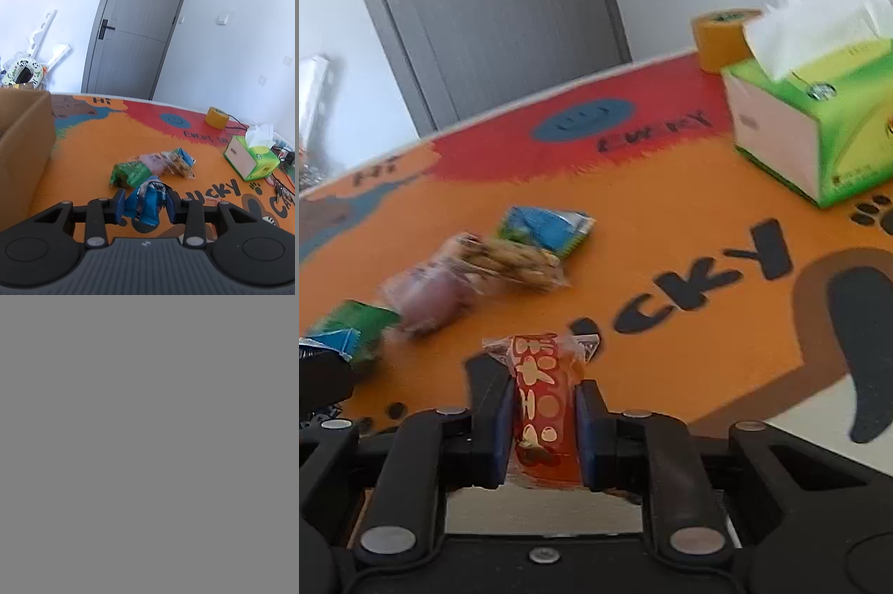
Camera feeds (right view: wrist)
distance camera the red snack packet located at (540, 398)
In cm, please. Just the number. 12.3
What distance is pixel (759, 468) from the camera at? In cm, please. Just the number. 7.9
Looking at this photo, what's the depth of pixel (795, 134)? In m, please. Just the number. 0.255
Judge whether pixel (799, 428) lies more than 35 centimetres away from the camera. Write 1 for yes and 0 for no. 0
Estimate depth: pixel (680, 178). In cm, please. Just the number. 32.8
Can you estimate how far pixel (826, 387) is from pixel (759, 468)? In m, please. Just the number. 0.122
